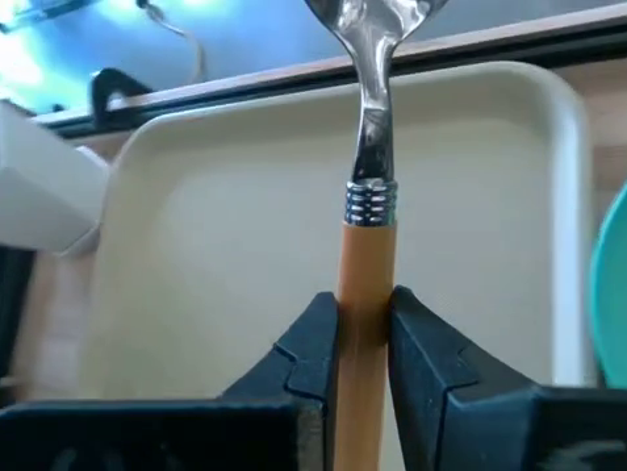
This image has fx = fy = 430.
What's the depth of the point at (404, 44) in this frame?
36.9 centimeters
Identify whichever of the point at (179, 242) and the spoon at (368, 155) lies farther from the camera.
the point at (179, 242)
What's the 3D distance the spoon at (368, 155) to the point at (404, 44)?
31.8 centimeters
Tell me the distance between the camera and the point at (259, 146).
42.2 centimeters
